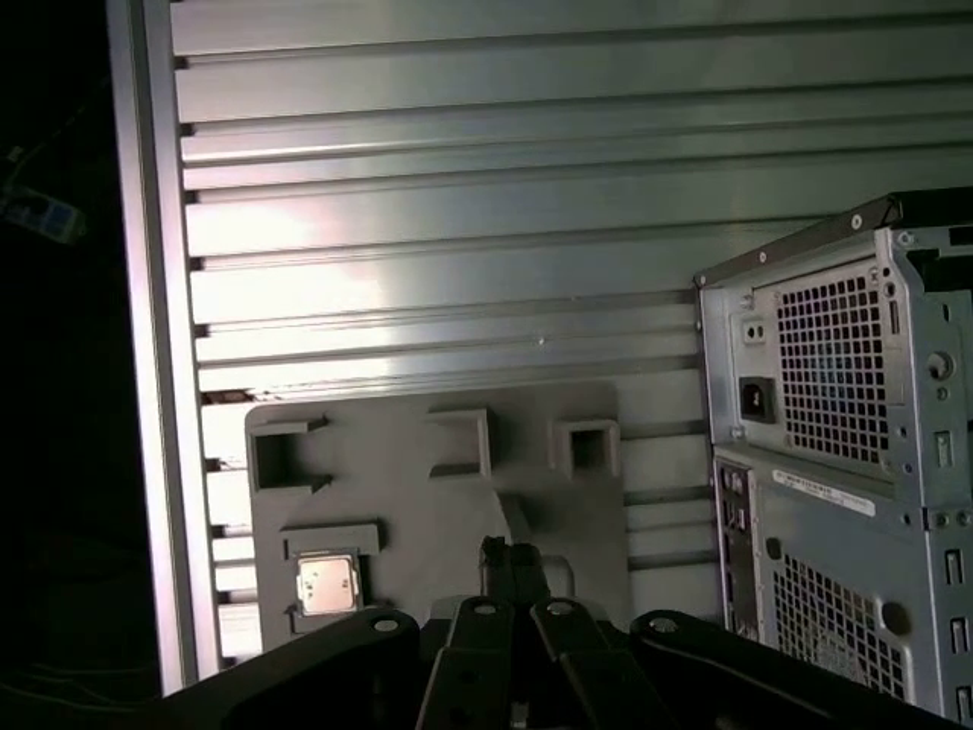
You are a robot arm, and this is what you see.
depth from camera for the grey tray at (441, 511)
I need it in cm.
35.4 centimeters

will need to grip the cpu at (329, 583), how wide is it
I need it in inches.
1.4 inches

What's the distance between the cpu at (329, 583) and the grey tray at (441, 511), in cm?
7.5 centimeters

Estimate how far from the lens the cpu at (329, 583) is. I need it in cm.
34.0 centimeters

